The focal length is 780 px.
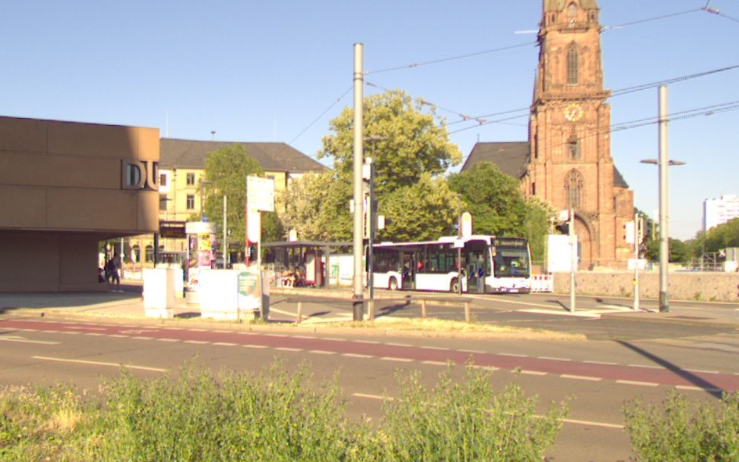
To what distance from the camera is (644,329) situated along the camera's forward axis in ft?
70.7

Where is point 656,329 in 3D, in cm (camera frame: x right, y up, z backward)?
(730, -250, -2141)

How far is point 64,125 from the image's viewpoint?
32.8m

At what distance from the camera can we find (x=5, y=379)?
983cm

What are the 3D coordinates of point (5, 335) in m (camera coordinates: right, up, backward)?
(-7.87, -2.21, -15.99)

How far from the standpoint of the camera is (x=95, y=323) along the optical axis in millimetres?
19547

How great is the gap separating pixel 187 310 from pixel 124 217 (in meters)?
10.0

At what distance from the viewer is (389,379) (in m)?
10.6

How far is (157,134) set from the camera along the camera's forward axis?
34992mm

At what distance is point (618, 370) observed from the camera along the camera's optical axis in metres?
11.9

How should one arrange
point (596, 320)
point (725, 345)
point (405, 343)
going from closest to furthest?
1. point (405, 343)
2. point (725, 345)
3. point (596, 320)

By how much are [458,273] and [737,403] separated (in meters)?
27.1

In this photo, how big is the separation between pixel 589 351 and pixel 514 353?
1656 millimetres

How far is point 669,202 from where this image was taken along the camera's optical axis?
26697 millimetres

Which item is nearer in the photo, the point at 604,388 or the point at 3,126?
the point at 604,388

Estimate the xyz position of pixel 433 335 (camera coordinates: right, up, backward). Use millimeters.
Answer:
(1257, -2096, -16364)

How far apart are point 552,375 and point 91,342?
838 centimetres

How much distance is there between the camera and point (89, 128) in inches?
1314

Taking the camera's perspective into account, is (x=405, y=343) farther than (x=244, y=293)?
No

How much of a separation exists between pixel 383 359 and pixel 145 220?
79.7ft

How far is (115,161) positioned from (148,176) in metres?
1.67

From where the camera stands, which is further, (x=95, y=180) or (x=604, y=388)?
(x=95, y=180)

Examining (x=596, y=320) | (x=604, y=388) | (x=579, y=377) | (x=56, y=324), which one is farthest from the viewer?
(x=596, y=320)
